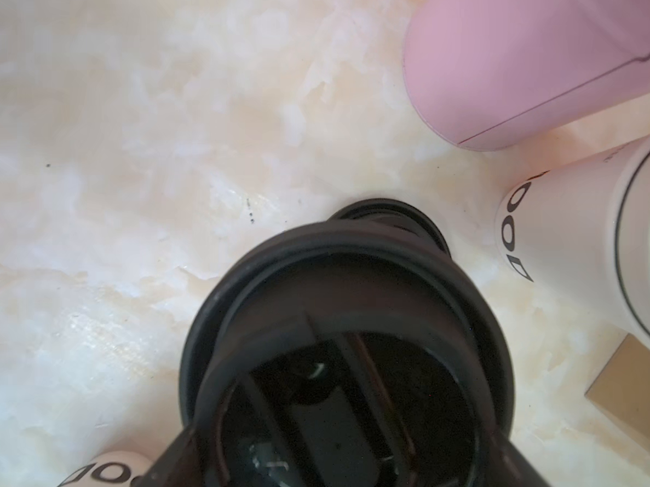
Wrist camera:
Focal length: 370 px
**Give me the depth of the surface at (x=176, y=3). Round it.**
0.22 meters

**How much distance separates the camera from the surface at (x=200, y=37)? Round it.**
0.22 meters

**Please estimate how far the surface at (x=416, y=334) lies from the surface at (x=464, y=28). Round it.**
0.12 meters

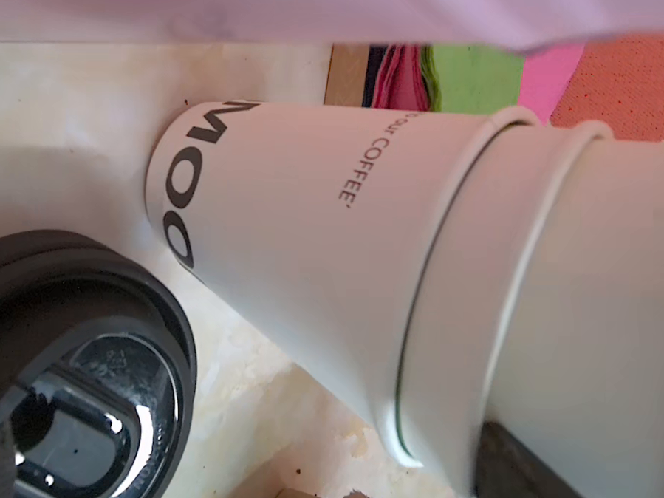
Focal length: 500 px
**Give me the depth of the surface at (x=410, y=400). Round it.**
0.11 meters

**How much distance separates the camera from the surface at (x=217, y=457)? Round it.**
0.25 meters

**Please estimate how far the surface at (x=144, y=179) lies from the surface at (x=34, y=73). Round it.**
0.05 meters

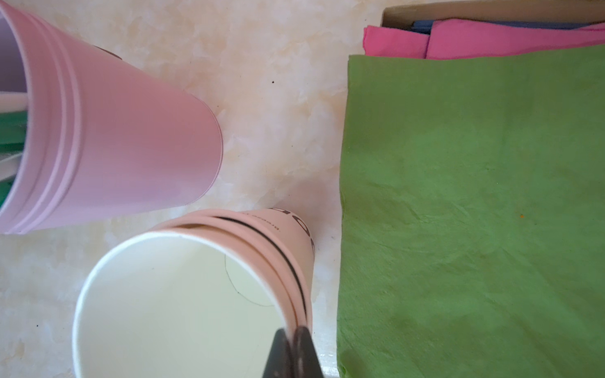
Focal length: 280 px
**Give me the depth of the surface at (x=256, y=371). Round it.**
0.14 meters

**How much distance separates the camera from the surface at (x=449, y=255)? Round it.**
0.18 meters

**Please estimate how far the surface at (x=114, y=258) lies from the surface at (x=384, y=51). Round it.**
0.17 meters

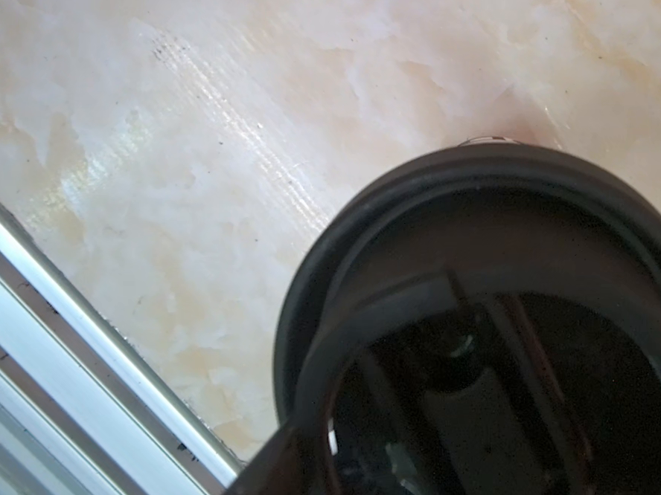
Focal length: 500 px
**Give me the depth of the surface at (x=560, y=348). Round it.**
0.08 meters

**How much distance separates the camera from the surface at (x=560, y=224)? Round it.**
0.08 meters

**Please estimate how far the surface at (x=560, y=348) lies from the surface at (x=560, y=224). Round it.**
0.02 meters

